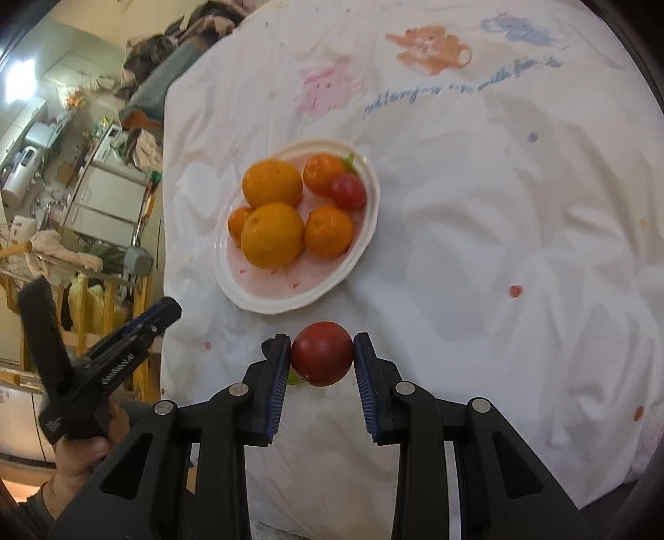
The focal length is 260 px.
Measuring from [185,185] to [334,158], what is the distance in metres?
0.30

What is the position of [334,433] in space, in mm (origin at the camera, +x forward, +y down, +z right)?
(178, 125, 10)

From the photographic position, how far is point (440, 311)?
0.545 ft

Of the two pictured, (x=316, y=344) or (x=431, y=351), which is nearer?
(x=316, y=344)

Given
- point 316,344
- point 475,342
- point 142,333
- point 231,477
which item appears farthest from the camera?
point 142,333

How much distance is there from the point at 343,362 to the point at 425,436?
0.217 feet

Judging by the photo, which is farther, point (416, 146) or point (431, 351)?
point (416, 146)

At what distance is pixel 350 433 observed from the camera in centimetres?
17.0

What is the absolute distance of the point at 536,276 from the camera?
0.13 metres

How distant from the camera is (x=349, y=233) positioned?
0.21 m

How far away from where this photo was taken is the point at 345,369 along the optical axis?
0.12 metres

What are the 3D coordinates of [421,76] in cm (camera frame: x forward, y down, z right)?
(21.1, -23.1, 11.4)

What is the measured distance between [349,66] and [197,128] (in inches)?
12.29

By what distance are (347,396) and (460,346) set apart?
9.2cm

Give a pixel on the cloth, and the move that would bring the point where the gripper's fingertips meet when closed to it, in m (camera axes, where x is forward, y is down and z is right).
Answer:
[497, 207], offset (0.027, -0.089, 0.133)

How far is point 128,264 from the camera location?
1576 millimetres

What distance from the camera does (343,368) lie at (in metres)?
0.12

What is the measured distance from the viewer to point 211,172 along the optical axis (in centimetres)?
36.5
